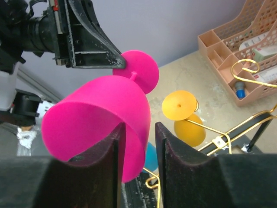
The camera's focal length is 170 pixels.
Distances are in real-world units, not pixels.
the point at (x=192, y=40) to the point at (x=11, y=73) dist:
28.1 inches
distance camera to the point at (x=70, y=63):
10.3 inches
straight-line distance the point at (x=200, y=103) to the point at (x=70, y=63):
20.7 inches
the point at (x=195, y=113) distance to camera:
25.5 inches
